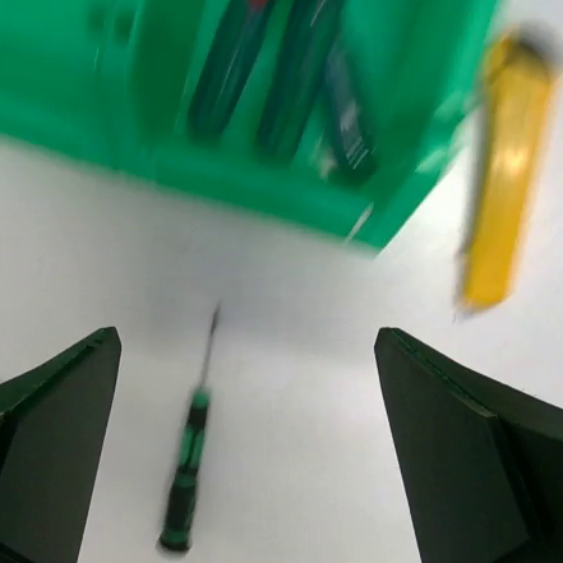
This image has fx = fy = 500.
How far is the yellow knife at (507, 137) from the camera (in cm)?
23.1
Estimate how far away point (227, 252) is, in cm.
25.9
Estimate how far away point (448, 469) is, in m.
0.10
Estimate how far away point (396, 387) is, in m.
0.13
